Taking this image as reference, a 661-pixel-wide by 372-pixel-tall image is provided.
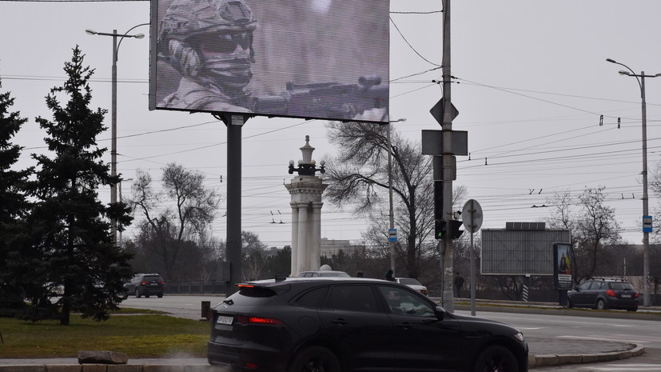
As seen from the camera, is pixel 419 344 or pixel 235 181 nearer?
pixel 419 344

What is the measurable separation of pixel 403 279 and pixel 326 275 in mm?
7828

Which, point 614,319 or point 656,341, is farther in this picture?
point 614,319

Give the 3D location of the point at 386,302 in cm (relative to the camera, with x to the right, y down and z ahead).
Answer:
(73, 152, 1234)

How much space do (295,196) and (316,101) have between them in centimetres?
2410

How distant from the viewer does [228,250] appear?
28.7 meters

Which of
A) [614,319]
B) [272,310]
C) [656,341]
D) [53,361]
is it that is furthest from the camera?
[614,319]

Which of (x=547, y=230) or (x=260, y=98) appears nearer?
(x=260, y=98)

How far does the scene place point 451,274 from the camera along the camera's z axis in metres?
19.5

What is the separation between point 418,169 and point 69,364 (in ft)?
154

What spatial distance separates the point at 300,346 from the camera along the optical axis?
11.4m

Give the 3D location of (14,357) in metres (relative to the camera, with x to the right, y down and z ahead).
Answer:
(-5.12, 2.77, 15.38)

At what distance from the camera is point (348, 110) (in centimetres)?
3123

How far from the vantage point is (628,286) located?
4084 centimetres

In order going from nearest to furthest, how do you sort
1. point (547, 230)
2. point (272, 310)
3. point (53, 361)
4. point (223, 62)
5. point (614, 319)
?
1. point (272, 310)
2. point (53, 361)
3. point (223, 62)
4. point (614, 319)
5. point (547, 230)

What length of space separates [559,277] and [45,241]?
27.2 meters

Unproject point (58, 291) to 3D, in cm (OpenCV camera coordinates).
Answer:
(-772, 300, 2692)

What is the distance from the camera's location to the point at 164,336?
820 inches

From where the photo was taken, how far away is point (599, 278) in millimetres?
42906

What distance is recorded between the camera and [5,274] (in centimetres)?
2722

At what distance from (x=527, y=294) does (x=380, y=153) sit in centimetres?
1255

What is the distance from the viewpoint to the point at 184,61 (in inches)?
1125

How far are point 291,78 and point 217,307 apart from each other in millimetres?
18988
